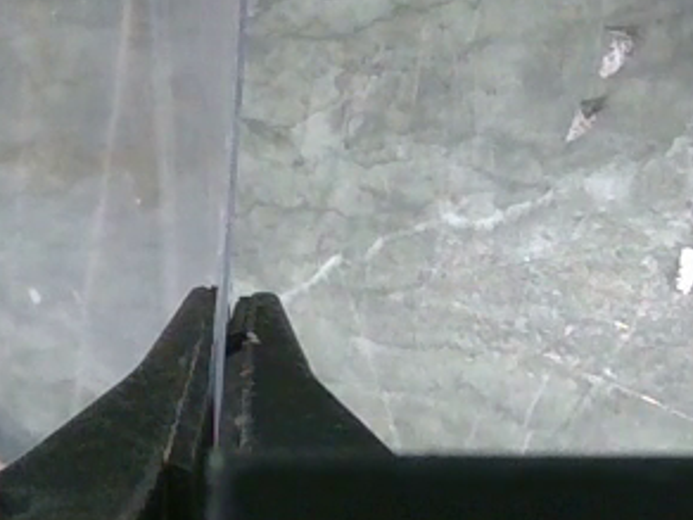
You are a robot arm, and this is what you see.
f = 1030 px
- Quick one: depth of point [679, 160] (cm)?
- 17.9 centimeters
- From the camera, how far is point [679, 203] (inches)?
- 7.2 inches
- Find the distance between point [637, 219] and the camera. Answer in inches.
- 7.4 inches
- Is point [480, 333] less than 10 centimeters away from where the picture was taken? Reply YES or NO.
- NO
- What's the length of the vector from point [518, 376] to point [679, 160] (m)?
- 0.060 meters
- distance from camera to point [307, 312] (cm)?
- 25.4 centimeters
